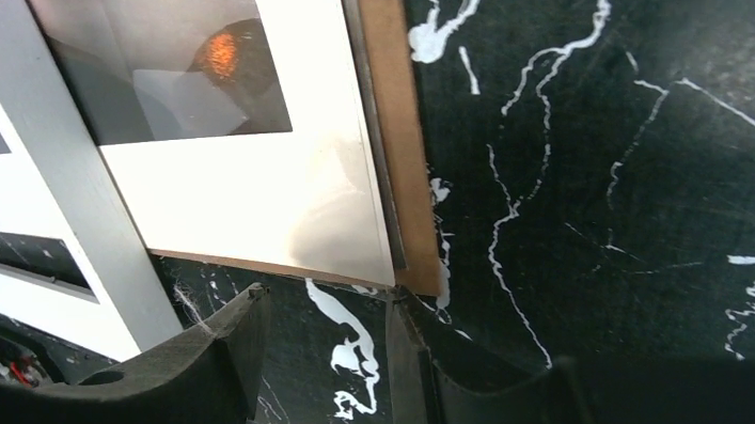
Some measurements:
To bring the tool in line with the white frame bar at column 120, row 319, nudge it left.
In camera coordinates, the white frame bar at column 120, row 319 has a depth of 8.4 in.
